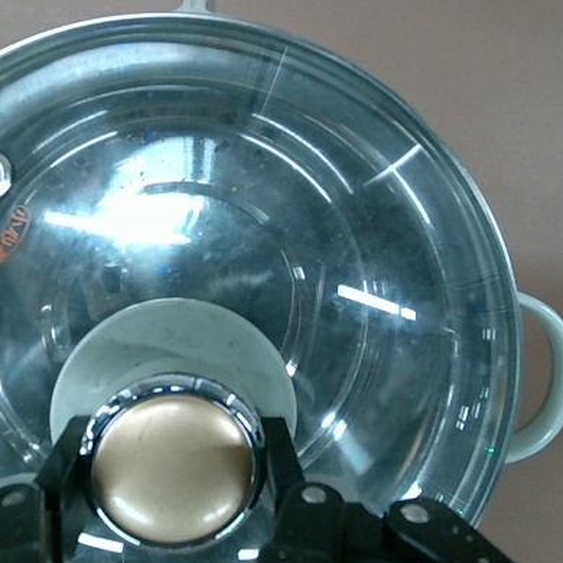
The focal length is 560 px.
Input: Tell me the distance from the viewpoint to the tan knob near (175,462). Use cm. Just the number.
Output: 13.1
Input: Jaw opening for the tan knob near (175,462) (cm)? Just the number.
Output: 3.9
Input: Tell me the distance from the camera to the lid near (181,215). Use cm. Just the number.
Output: 21.5
